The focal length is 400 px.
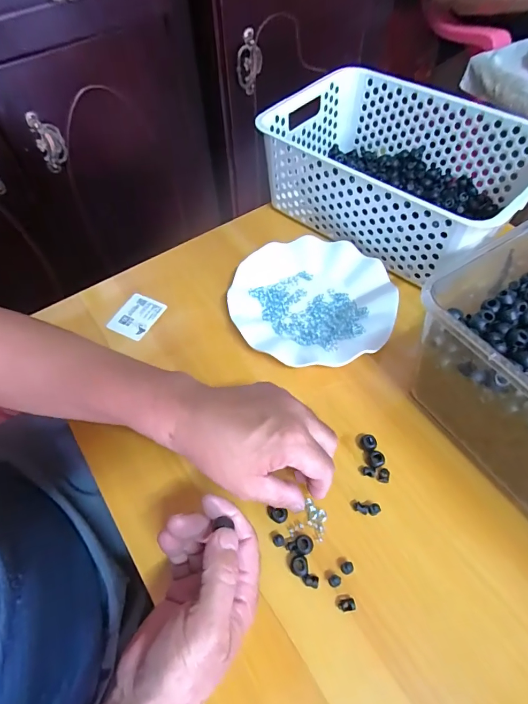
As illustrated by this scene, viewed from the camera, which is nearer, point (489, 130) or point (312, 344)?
point (312, 344)

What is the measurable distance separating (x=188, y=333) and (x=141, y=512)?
0.204 meters

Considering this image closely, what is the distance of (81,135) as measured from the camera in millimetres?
678

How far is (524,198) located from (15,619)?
21.39 inches

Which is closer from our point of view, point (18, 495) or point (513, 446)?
point (513, 446)

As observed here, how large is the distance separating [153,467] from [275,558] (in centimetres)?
13.6

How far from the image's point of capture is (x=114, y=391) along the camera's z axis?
292 mm

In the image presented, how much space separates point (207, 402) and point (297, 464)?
0.080 meters

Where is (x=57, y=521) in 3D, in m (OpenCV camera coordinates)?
(-0.204, 0.169, 0.381)

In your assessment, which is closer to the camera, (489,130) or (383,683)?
(383,683)

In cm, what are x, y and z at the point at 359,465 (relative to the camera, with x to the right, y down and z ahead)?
(8.8, 10.6, 36.5)

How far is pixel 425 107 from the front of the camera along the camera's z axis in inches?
21.33

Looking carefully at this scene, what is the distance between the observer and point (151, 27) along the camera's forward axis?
0.605m

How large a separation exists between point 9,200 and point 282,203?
0.445 meters

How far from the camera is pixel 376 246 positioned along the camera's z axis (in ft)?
1.591

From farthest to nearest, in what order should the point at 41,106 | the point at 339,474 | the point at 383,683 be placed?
the point at 41,106, the point at 339,474, the point at 383,683

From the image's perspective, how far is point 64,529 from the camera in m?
0.378

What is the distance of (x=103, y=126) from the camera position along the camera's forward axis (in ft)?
2.244

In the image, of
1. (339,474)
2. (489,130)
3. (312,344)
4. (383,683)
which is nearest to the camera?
(383,683)

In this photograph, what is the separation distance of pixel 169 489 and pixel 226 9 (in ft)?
2.273

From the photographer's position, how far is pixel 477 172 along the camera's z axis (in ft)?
1.766

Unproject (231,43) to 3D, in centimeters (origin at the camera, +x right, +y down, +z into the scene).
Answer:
(-5.2, -48.2, 65.9)

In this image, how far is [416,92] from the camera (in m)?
0.541
